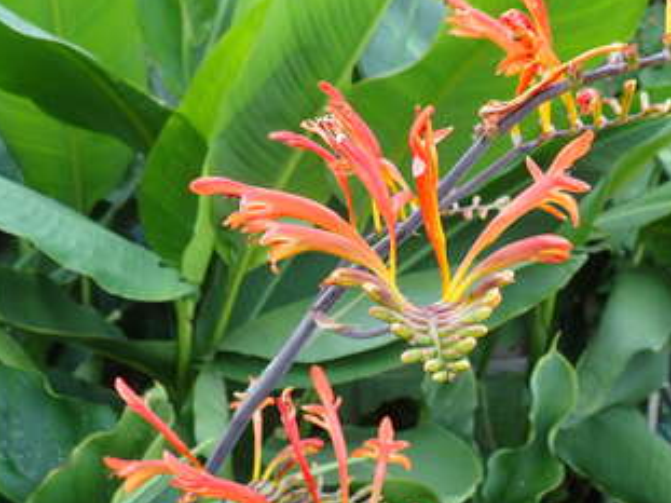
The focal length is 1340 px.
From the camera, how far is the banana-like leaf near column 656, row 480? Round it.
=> Roughly 30in from the viewpoint.
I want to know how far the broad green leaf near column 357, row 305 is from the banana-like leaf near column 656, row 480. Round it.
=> That's roughly 8in.
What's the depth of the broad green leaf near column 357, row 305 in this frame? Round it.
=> Depth: 27in.
